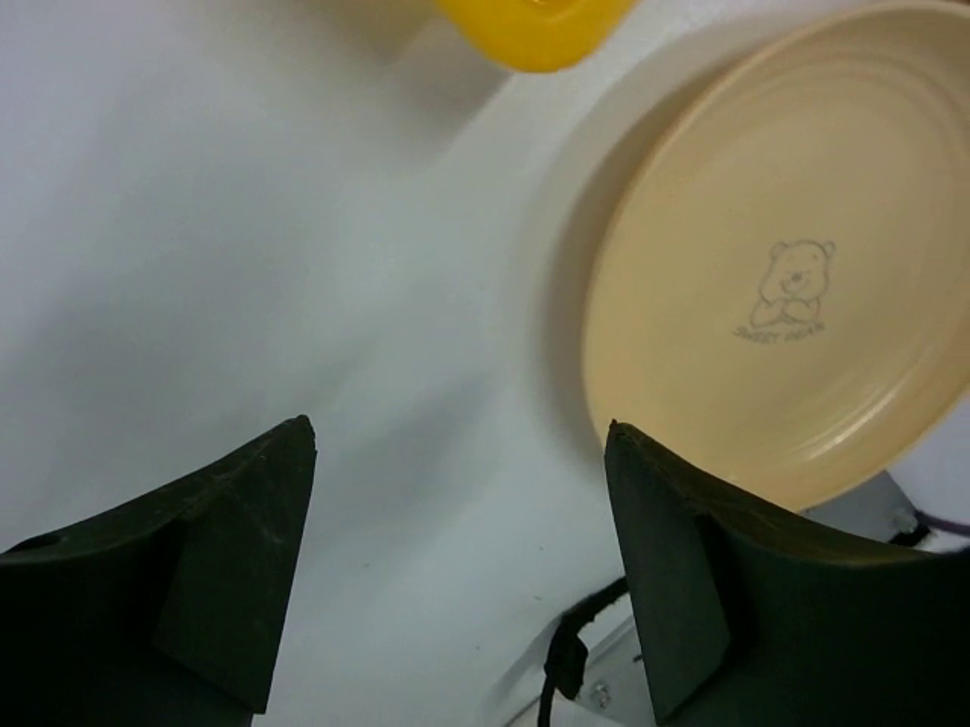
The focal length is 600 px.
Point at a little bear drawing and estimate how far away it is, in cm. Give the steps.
Position in the image: (796, 280)
Opposite edges: (783, 322), (807, 241)
Apparent span = √((807 - 783)² + (322 - 241)²) = 84 px
Physical span ≈ 3.4 cm
Depth = focal length × physical span / apparent span = 600 × 3.4 / 84 = 24.3 cm
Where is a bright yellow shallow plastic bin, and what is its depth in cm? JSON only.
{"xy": [543, 37], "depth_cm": 12.3}
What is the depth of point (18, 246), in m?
0.17
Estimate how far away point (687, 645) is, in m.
0.09
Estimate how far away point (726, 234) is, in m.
0.22
